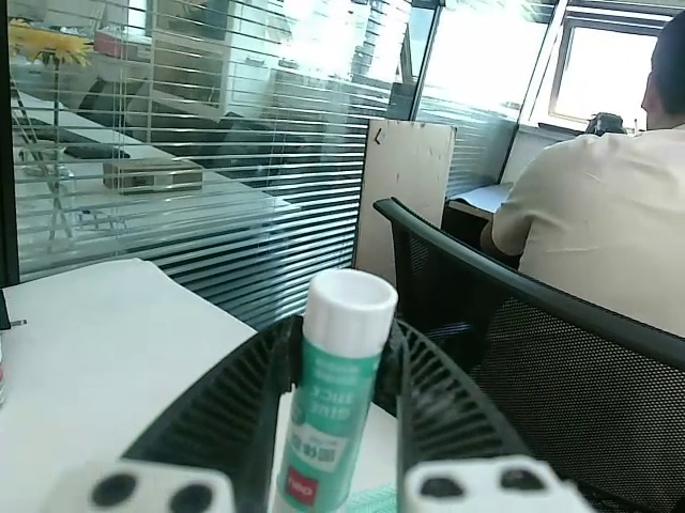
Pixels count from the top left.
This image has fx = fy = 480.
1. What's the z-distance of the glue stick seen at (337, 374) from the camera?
126 mm
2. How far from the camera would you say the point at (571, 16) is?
1799 mm
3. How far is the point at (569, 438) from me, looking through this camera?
593 mm
